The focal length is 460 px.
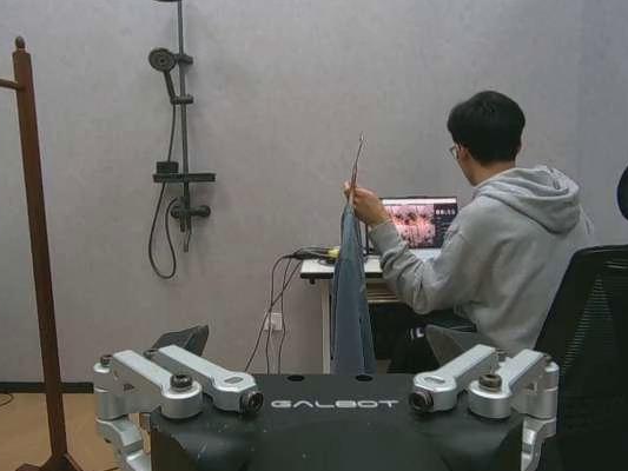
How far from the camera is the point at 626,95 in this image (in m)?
1.786

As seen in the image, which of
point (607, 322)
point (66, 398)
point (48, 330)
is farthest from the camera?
point (66, 398)

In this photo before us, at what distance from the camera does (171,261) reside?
228.5 centimetres

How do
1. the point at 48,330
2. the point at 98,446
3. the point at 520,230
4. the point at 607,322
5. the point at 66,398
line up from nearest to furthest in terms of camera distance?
the point at 607,322
the point at 520,230
the point at 48,330
the point at 98,446
the point at 66,398

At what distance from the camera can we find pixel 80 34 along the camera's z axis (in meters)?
2.176

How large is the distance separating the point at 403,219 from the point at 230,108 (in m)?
0.965

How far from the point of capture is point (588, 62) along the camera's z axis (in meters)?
2.030

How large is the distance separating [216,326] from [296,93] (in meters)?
1.201

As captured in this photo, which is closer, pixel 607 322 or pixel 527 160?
pixel 607 322

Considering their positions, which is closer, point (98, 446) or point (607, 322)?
point (607, 322)

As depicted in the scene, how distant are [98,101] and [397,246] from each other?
1726mm

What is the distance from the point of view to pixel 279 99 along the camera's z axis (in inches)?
85.54

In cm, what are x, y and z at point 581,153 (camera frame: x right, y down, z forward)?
(120.7, -37.1, 211.8)

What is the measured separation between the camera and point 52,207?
7.437 ft

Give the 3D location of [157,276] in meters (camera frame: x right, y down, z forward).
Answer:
(-0.785, 0.203, 2.297)

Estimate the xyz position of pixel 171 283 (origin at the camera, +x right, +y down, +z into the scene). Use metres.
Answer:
(-0.713, 0.239, 2.298)

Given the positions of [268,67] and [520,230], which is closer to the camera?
[520,230]

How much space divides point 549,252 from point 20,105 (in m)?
1.572

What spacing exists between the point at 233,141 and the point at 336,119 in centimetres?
49.9

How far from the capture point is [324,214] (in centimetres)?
222.8

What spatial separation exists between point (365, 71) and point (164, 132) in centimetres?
100.2

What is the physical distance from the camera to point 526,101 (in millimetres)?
2119

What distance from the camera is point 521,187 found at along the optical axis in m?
1.170
